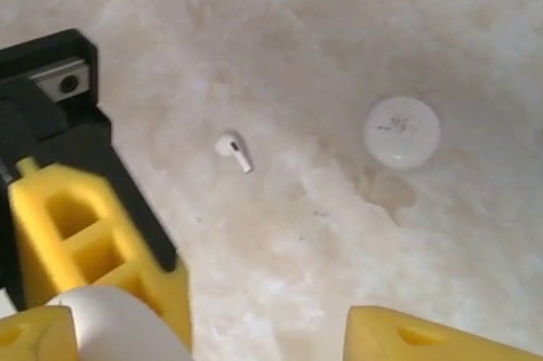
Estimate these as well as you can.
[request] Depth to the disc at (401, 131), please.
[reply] 393 millimetres.
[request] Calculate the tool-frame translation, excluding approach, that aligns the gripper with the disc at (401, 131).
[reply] Right 127 millimetres, then down 113 millimetres.
